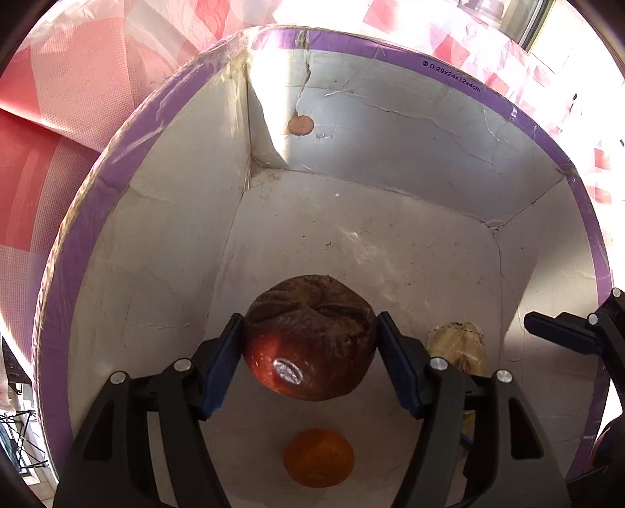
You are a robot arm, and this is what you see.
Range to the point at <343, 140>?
About 0.154 m
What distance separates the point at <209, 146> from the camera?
About 0.100 m
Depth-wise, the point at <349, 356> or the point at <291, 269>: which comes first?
The point at <349, 356>
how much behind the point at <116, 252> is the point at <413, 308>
About 0.100 m
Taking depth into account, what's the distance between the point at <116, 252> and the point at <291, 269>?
About 0.113 m
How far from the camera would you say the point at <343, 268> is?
About 0.165 m
